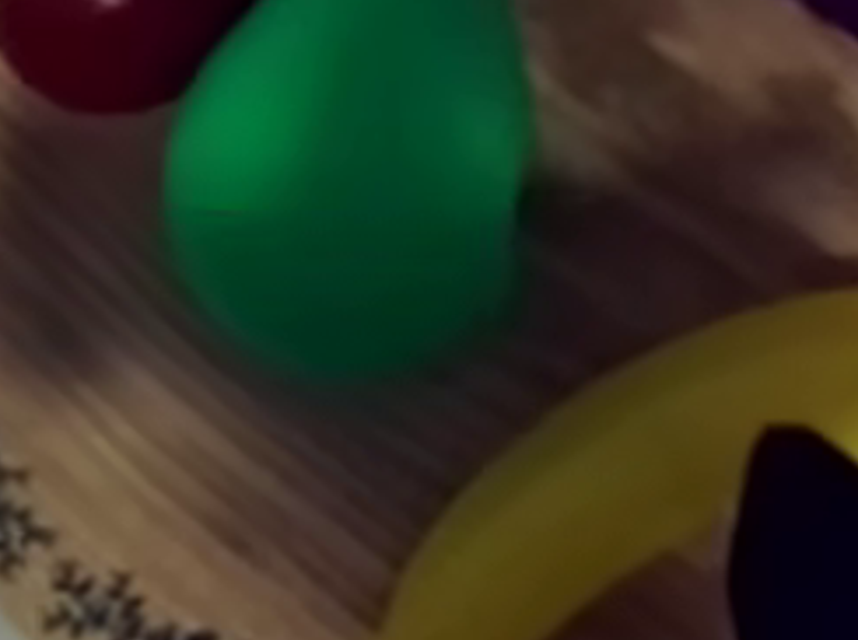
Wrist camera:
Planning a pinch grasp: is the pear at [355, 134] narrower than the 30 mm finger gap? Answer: no
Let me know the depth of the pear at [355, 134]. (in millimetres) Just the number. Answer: 197
